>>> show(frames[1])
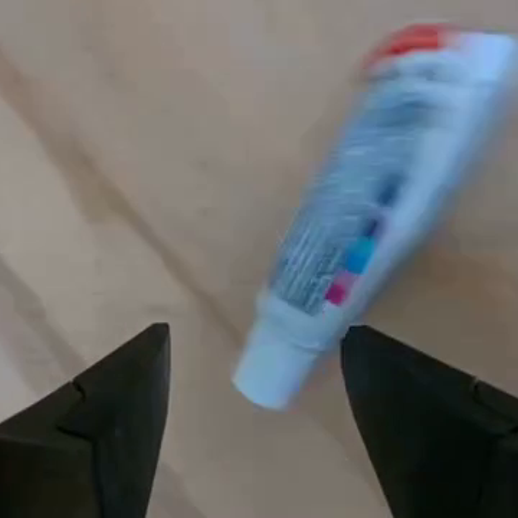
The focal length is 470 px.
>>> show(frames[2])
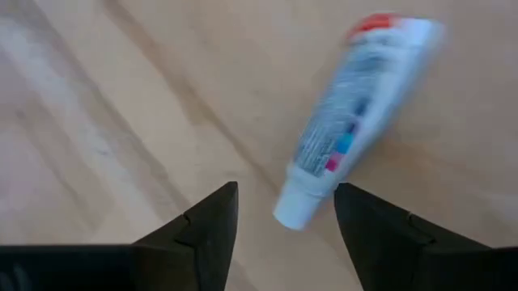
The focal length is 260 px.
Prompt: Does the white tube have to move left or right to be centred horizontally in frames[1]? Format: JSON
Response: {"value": "left"}

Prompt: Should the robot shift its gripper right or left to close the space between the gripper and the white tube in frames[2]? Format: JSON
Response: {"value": "right"}

